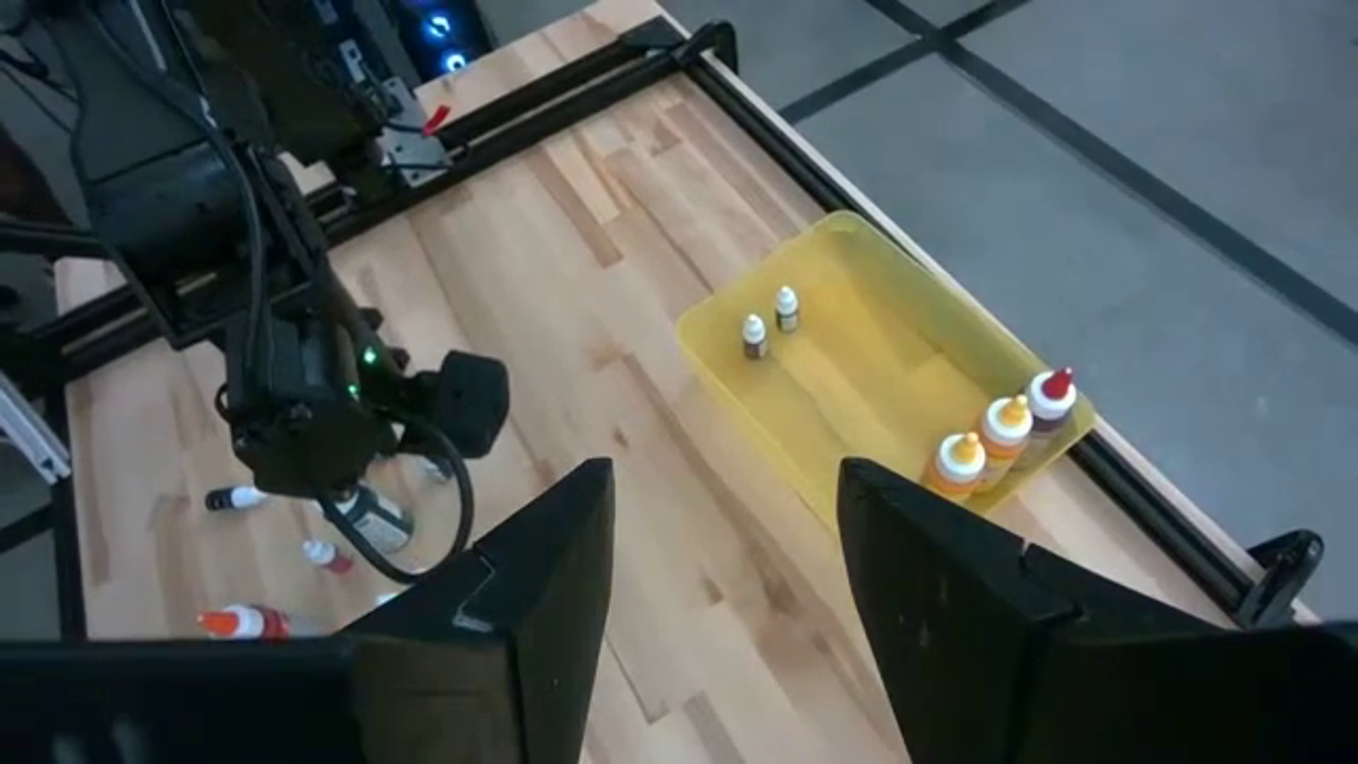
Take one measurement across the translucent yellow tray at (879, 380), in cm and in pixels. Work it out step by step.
True size ≈ 19.4 cm
Opposite edges: (753, 436), (937, 279)
Apparent size = √((937 − 753)² + (436 − 279)²) = 242 px
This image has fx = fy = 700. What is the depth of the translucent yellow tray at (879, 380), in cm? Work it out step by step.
Depth = focal length × true size / apparent size = 700 × 19.4 / 242 = 56.1 cm
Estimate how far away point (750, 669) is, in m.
0.471
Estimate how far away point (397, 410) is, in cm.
43.4
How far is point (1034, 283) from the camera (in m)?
1.571
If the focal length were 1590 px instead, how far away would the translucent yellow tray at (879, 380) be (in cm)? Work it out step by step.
Depth = focal length × true size / apparent size = 1590 × 19.4 / 242 = 127.5 cm
